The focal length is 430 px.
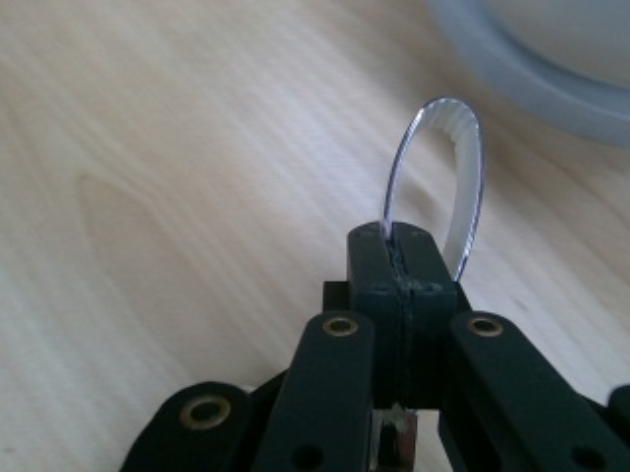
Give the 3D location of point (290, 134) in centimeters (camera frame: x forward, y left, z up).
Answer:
(15.0, 0.8, 3.5)

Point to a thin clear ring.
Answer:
[432, 177]

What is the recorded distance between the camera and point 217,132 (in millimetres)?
152

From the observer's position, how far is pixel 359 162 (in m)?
0.146

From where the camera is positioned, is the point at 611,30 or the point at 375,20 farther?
the point at 375,20

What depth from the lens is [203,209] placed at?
0.479ft

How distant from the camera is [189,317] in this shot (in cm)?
13.8

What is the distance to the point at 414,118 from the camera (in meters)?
0.147

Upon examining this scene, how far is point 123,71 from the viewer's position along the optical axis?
161 mm

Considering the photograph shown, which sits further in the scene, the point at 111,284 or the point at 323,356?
the point at 111,284

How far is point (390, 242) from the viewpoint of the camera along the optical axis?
104mm

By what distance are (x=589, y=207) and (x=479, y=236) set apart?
0.129 feet

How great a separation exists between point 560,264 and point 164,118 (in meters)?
0.143

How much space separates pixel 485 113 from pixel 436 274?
0.089 m

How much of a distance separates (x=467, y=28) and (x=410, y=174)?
0.053 m

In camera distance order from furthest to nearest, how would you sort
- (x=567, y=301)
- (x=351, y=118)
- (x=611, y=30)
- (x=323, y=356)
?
(x=351, y=118) → (x=567, y=301) → (x=611, y=30) → (x=323, y=356)

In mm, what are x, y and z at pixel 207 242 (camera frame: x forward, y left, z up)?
(143, 35, -2)

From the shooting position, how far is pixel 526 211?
13.7 centimetres
